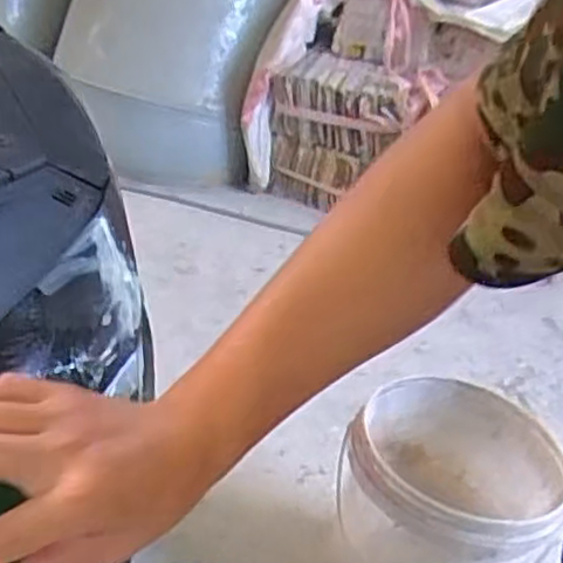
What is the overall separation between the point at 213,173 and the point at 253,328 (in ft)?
6.213

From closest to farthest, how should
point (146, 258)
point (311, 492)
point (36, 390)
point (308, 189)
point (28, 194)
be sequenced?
point (36, 390) < point (28, 194) < point (311, 492) < point (146, 258) < point (308, 189)

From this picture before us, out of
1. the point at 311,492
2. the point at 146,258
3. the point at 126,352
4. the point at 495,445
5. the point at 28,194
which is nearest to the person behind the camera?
the point at 126,352

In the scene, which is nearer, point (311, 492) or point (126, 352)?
point (126, 352)

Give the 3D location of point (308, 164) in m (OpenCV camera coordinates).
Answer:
(0.071, -0.336, 2.320)

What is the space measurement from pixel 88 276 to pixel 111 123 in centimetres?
161.6

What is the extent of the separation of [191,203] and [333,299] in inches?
71.93

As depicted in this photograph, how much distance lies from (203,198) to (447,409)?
3.865ft

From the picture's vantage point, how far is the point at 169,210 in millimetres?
2143

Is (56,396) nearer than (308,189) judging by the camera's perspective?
Yes

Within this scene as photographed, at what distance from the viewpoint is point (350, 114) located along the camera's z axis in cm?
226.1

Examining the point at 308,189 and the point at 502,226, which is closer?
the point at 502,226

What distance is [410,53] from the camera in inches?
92.69

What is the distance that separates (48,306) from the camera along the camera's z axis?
546 mm

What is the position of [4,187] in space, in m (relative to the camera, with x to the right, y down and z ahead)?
(-0.241, -0.082, 0.665)

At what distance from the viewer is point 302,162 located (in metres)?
2.320

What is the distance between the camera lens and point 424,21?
2311 mm

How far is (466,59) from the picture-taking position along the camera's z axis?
2398 mm

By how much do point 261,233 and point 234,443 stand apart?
67.78 inches

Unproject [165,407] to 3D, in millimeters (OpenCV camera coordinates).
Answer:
(-65, 70, 434)

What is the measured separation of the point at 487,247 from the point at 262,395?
14.8cm

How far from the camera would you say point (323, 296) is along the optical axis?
425 mm

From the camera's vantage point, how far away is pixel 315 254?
0.422 metres
